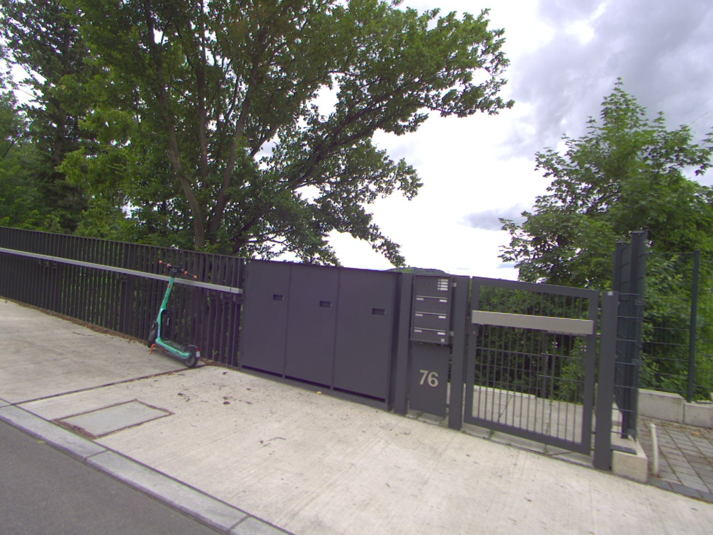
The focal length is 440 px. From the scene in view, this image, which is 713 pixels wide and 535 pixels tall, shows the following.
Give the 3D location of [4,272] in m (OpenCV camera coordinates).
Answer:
(-6.97, 0.10, 8.42)

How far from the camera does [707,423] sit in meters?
5.87

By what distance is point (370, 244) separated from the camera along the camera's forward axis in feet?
32.7

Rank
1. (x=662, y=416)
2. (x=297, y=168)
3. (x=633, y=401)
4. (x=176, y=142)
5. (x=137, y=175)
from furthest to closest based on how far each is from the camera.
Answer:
(x=137, y=175)
(x=297, y=168)
(x=176, y=142)
(x=662, y=416)
(x=633, y=401)

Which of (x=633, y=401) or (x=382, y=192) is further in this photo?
(x=382, y=192)

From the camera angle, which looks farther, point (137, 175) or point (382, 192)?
point (382, 192)

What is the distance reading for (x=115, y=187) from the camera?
369 inches

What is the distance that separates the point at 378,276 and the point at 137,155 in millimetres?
6450

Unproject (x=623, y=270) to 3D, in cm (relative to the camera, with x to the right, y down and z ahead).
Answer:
(331, 4, 561)

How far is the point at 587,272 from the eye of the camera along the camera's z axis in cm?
841

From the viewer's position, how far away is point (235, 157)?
6.90 m

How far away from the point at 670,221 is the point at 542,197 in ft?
8.12

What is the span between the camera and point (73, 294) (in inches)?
291

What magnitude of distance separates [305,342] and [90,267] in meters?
4.18

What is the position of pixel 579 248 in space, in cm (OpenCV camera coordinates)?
(405, -32, 819)

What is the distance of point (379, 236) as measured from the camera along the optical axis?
30.3 ft

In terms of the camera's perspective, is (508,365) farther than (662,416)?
Yes

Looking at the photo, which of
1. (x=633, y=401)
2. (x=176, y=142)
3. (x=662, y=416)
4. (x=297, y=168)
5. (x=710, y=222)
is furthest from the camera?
(x=710, y=222)

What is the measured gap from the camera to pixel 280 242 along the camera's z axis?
959cm

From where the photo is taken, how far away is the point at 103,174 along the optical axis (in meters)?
9.28

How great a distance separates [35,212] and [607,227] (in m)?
20.2

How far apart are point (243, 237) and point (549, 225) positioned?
598cm

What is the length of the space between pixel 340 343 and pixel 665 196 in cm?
614
